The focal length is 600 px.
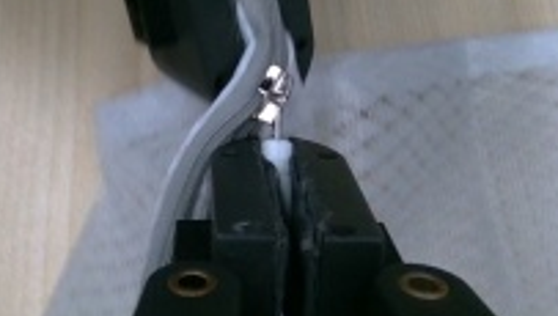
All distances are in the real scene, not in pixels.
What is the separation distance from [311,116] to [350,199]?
0.094m

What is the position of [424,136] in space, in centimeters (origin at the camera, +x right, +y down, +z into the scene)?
(4.1, -0.6, 17.5)

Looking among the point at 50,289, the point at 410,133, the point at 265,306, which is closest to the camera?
the point at 265,306

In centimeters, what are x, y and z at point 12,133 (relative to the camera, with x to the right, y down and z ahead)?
(-7.5, -0.7, 16.2)

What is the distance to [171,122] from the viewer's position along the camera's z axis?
6.59 inches

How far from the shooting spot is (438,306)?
6.7cm

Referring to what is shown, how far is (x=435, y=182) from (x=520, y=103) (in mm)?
37

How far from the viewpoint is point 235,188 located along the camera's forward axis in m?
0.082

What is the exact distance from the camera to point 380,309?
0.222 feet

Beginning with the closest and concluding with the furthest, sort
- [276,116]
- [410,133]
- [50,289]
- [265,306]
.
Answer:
[265,306]
[276,116]
[50,289]
[410,133]

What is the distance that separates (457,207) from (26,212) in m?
0.118

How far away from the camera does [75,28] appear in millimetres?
173

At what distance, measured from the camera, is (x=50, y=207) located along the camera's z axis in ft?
0.516

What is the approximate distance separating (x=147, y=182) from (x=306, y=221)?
0.303ft

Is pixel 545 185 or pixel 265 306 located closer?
pixel 265 306

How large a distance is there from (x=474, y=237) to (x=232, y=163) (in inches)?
4.01

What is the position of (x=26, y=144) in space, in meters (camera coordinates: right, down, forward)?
(-0.071, -0.004, 0.161)

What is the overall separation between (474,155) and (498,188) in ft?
0.036

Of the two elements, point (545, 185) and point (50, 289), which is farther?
point (545, 185)

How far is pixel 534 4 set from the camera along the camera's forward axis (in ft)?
0.633

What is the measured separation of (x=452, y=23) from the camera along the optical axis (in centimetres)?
18.8

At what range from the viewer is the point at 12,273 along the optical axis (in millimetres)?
151

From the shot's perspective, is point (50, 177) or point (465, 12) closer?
point (50, 177)
